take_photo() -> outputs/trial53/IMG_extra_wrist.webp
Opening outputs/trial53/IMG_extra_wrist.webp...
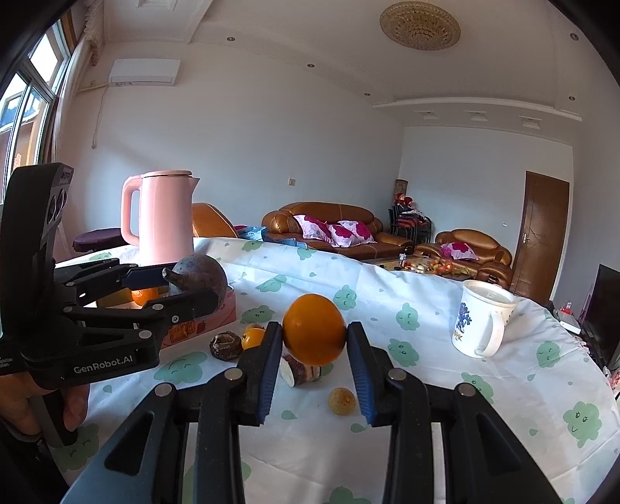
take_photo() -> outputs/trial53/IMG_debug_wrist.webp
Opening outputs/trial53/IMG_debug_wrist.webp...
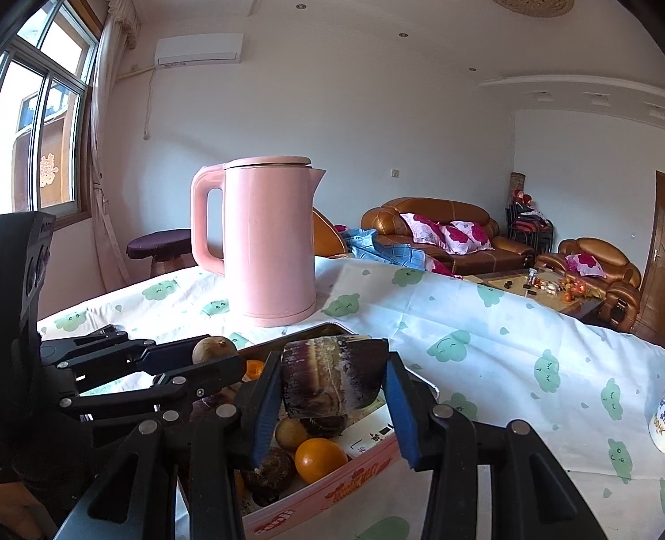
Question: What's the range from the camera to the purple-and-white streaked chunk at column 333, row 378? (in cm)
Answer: Around 10.3cm

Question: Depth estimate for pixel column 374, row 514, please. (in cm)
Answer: Around 12.5cm

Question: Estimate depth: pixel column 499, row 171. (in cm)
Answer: Around 346.1cm

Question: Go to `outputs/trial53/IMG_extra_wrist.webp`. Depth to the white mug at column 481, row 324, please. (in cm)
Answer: Around 26.3cm

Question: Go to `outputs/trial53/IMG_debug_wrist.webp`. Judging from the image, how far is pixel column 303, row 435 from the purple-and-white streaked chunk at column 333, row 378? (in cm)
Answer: Around 11.0cm

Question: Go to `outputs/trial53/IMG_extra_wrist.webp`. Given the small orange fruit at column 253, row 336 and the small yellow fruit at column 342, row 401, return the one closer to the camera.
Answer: The small yellow fruit

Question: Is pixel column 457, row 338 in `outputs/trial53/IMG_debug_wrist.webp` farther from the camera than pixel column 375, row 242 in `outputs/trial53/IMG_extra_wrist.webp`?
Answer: No

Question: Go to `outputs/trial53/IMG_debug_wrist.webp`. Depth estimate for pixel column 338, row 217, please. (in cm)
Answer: Around 272.0cm

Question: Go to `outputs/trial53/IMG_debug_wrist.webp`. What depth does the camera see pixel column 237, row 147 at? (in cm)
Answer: Around 213.1cm

